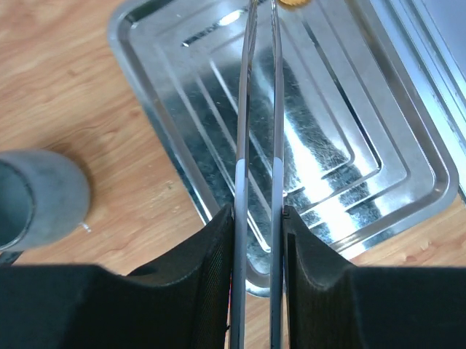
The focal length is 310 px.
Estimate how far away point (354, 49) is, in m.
0.33
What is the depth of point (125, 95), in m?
0.34
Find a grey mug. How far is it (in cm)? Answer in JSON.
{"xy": [28, 188], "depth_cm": 25.9}
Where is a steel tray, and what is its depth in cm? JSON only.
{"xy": [371, 176], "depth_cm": 33.3}
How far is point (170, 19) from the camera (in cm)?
33.4
